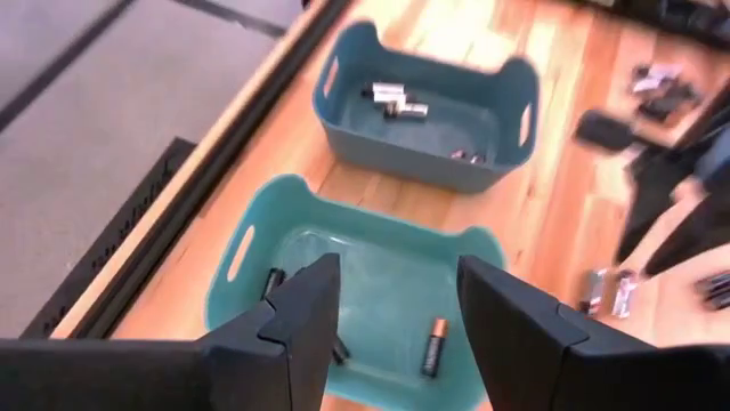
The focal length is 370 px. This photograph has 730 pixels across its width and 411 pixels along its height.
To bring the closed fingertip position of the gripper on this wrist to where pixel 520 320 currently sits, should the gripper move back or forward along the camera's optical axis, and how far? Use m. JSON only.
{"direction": "back", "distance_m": 0.039}

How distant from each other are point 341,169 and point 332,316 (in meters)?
0.314

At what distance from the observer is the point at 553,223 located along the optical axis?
38.4cm

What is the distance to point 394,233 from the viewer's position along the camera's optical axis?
333mm

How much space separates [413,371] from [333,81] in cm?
29.0

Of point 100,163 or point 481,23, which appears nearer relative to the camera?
point 481,23

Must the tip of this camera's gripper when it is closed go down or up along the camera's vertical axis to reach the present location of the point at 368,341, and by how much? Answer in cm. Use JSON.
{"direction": "down", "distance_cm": 9.7}

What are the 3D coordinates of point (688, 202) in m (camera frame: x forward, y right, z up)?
(0.396, 0.347, 0.007)

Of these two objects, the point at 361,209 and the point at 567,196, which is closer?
the point at 361,209

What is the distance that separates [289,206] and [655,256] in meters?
0.297

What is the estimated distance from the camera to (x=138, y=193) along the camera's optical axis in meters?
1.273

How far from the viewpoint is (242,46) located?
1567 mm

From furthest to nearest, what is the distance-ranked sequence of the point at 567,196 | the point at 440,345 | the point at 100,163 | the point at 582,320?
the point at 100,163
the point at 567,196
the point at 440,345
the point at 582,320

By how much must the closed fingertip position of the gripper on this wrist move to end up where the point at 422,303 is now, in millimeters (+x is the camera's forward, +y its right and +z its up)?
(229, 40, -67)

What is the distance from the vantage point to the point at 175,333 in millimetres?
319

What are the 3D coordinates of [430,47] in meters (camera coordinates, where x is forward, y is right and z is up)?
(0.479, 0.081, 0.210)

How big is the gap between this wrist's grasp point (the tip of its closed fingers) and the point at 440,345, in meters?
0.233

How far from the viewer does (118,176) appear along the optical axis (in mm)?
1295

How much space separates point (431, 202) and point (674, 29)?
1.451 feet

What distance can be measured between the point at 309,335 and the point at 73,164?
5.349 ft

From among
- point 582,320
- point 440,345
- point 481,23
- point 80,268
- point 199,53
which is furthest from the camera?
point 199,53

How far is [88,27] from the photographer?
157.3 centimetres

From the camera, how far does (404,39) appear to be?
48.2 centimetres

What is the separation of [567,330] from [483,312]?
2.5 centimetres

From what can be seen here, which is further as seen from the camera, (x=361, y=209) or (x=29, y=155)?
(x=29, y=155)

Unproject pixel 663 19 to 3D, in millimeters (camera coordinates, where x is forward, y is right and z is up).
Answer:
(500, 403, 258)

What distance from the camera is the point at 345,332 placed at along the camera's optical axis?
325mm
